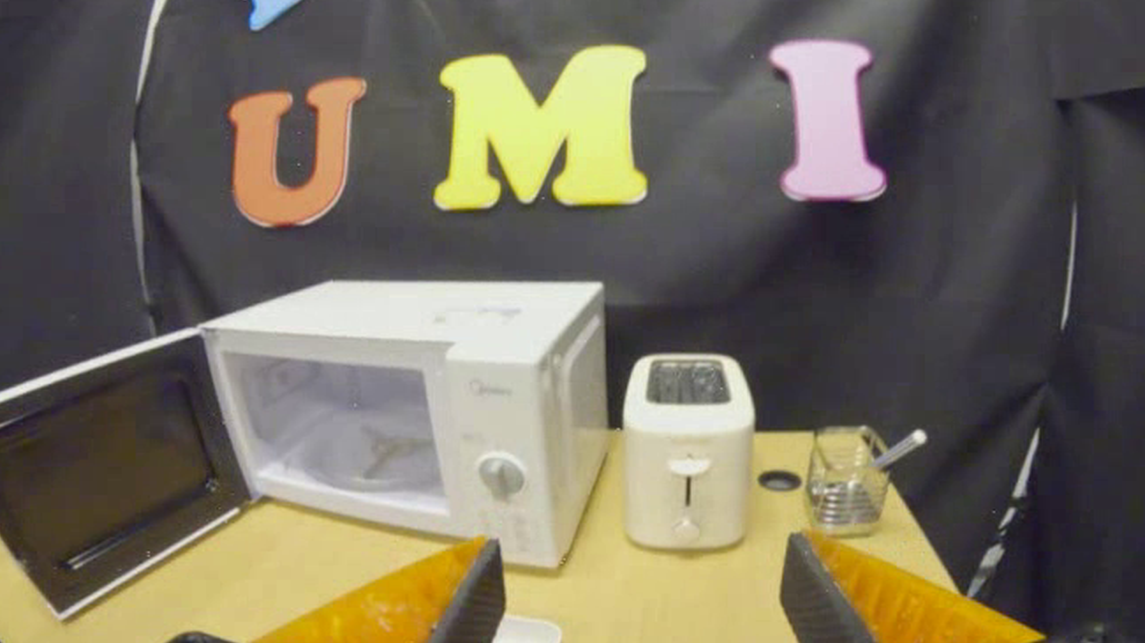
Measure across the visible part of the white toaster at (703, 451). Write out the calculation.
Physical size ≈ 12.2 cm
Edges: (624, 451), (751, 451)
Size in pixels = 751 - 624 = 127 px
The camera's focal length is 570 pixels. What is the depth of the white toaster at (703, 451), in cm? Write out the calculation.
Depth = focal length × physical size / size in pixels = 570 × 12.2 / 127 = 54.8 cm
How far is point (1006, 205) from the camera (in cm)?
77.5
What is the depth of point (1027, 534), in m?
0.79
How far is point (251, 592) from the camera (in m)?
0.41
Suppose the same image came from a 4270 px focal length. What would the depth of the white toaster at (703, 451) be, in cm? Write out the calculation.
Depth = focal length × physical size / size in pixels = 4270 × 12.2 / 127 = 410.2 cm
